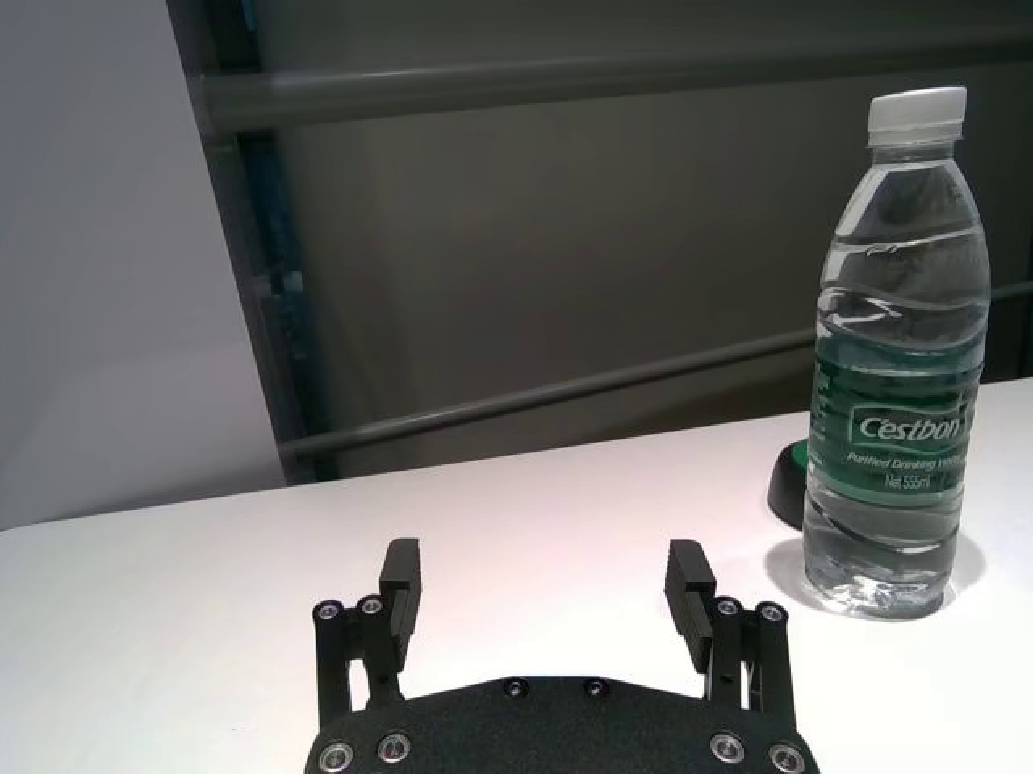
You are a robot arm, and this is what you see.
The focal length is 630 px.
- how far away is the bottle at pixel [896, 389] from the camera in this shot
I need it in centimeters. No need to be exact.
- Around 26 cm.
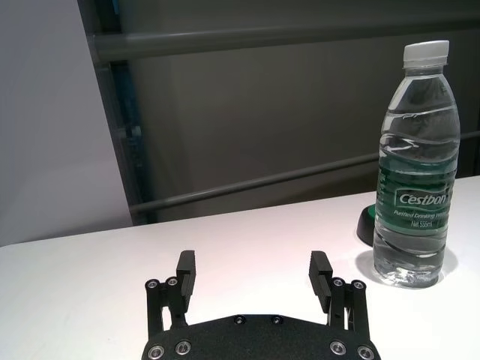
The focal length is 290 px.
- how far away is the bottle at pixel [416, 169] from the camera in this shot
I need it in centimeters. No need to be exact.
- Around 25 cm.
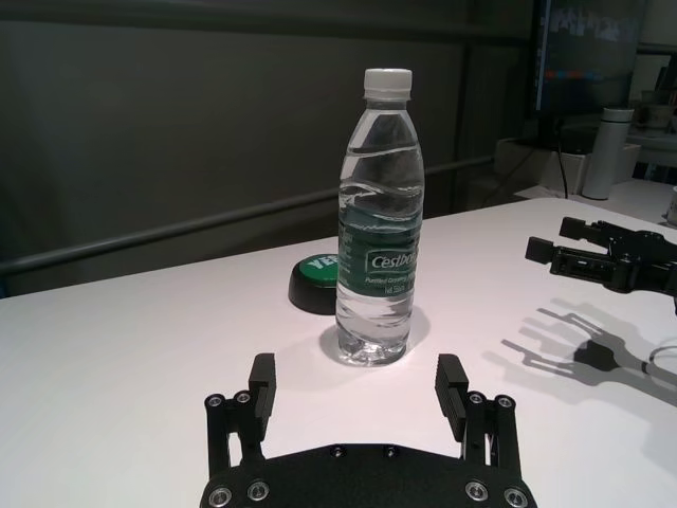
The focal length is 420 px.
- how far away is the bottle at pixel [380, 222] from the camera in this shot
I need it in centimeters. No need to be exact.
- Around 30 cm.
